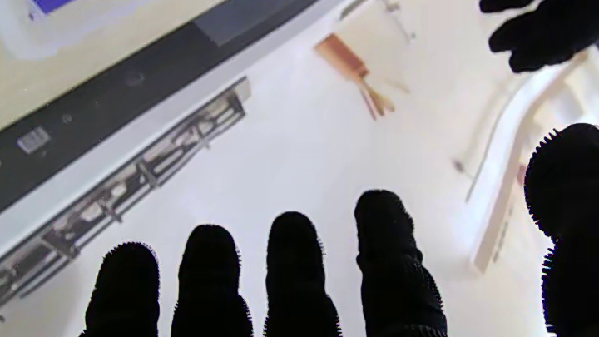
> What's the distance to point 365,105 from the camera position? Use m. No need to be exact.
0.67 meters
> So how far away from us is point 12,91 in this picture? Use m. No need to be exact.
0.40 meters
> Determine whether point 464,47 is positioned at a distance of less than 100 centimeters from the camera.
yes
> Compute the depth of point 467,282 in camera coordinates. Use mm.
639 millimeters
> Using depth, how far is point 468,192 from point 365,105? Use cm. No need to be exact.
21 centimeters
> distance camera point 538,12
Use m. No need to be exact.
0.25 meters
